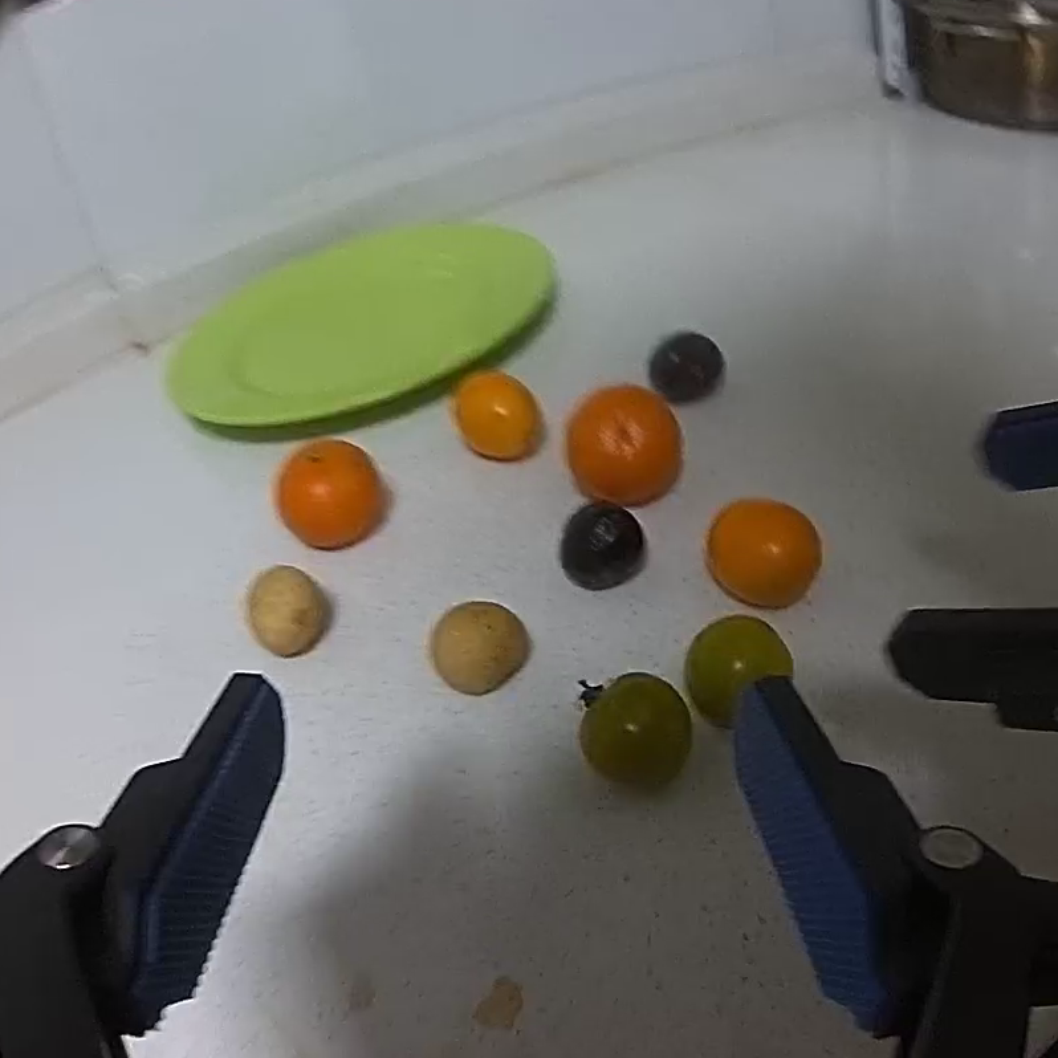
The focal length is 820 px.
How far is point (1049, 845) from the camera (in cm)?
14.8
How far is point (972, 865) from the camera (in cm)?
6.7
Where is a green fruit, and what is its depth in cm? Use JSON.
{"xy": [638, 728], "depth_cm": 18.3}
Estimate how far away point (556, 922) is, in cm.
16.9
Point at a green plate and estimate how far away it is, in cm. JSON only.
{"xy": [381, 316], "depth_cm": 44.7}
